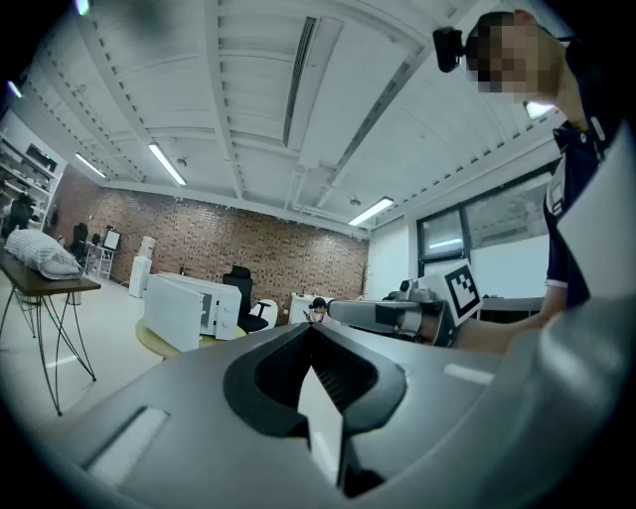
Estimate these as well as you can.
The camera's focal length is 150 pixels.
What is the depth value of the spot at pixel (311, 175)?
8.2 ft
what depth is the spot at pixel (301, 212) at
11.5 ft
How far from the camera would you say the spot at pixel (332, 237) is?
12.0 ft
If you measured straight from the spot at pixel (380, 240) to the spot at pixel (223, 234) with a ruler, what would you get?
11.9 ft
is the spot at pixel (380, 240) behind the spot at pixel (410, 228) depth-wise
yes
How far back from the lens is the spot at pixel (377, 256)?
11.5 ft
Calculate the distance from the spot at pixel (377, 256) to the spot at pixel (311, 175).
7.8 ft
